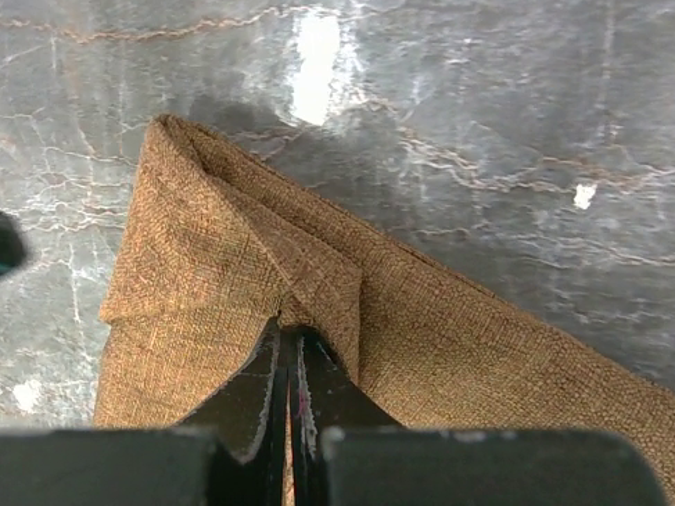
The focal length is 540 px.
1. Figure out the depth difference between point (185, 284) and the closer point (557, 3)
That's about 37 millimetres.
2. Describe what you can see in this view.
A brown woven cloth lies with one corner folded over, and the dark gripper tips are at the fold. Around it is a grey, marbled surface with pale and brownish veins and a few bright reflections. A blurry dark shape pokes in at the left edge.
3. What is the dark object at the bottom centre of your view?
It looks like the dark fingers of your own gripper.
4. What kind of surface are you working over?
It is a shiny grey surface with a veined, marble-like pattern.
